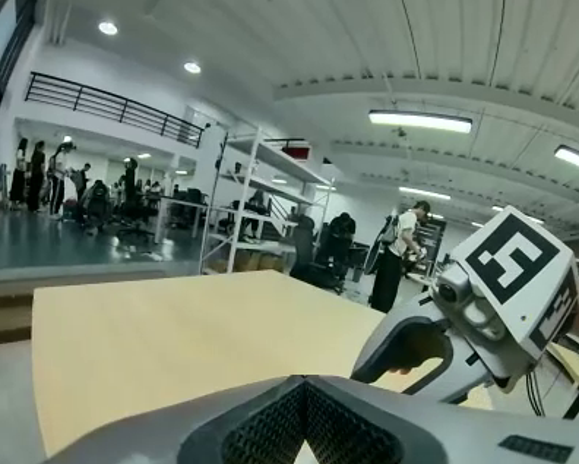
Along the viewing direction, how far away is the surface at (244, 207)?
2.6 meters
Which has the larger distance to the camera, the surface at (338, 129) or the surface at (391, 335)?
the surface at (338, 129)
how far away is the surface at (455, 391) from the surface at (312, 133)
4.2 meters
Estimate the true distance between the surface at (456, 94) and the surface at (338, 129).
2.2 meters
